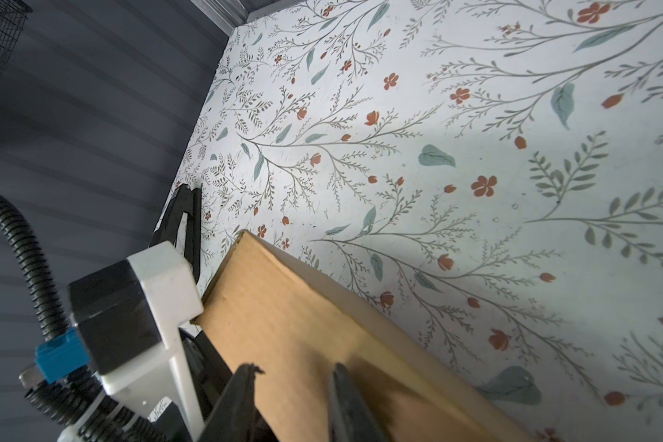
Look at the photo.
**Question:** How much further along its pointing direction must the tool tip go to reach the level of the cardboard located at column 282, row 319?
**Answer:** 2.1 cm

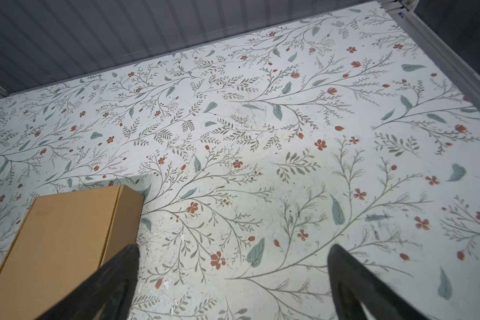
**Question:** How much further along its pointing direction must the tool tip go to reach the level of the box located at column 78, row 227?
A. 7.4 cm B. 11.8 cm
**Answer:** B

